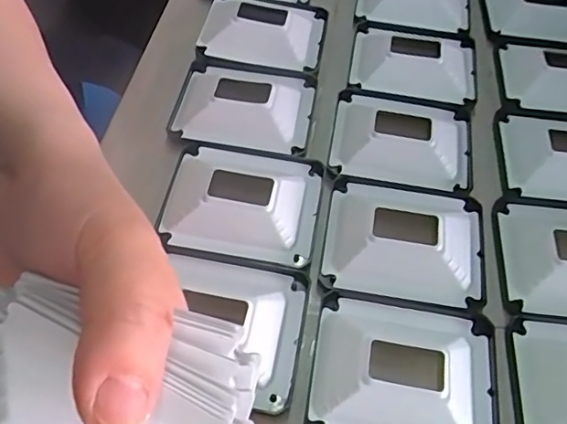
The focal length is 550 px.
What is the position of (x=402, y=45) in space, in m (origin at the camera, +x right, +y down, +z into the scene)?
(0.078, -0.110, 0.361)

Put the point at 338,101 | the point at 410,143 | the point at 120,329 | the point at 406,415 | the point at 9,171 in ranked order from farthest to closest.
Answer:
the point at 338,101 > the point at 410,143 > the point at 406,415 > the point at 9,171 > the point at 120,329

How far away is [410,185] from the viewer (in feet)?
0.977

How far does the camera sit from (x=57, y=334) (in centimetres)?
13.8

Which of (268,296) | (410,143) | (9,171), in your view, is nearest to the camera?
(9,171)

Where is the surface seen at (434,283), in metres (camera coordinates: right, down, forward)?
(0.071, 0.034, 0.259)

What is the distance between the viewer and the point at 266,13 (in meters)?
0.358

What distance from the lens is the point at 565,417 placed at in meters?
0.227

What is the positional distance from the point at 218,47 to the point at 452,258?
19.4cm

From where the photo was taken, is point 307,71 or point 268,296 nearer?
point 268,296

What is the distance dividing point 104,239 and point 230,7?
0.268m

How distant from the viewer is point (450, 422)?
0.739 ft

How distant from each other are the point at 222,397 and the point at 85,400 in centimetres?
3.5

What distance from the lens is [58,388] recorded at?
5.31 inches

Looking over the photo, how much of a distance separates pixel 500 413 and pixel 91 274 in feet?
0.607

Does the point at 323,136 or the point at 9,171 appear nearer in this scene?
the point at 9,171

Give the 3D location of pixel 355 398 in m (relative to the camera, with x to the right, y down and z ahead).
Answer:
(0.030, 0.077, 0.226)

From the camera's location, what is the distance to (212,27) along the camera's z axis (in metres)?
0.355

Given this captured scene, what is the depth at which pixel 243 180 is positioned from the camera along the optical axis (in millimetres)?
285

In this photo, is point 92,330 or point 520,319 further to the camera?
point 520,319

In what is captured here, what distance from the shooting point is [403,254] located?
0.263 metres

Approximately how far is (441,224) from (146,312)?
0.592 ft

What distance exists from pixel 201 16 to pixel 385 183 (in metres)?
0.180
